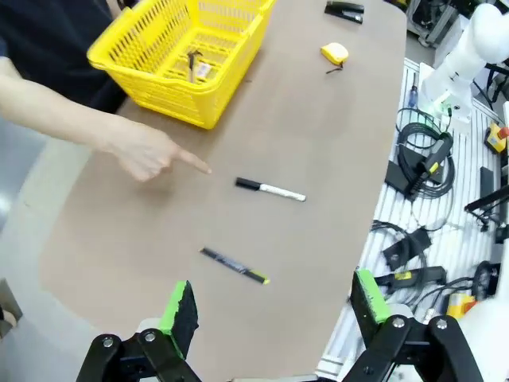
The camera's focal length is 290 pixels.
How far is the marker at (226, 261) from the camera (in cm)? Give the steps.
Real size ≈ 13.2 cm
Edges: (202, 249), (268, 282)
Size in pixels = √((268 - 202)² + (282 - 249)²) = 74 px
Depth = focal length · real size / size in pixels = 290 · 13.2 / 74 = 51.7 cm
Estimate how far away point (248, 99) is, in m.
0.606
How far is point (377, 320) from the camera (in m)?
0.094
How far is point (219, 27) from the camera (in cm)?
64.4
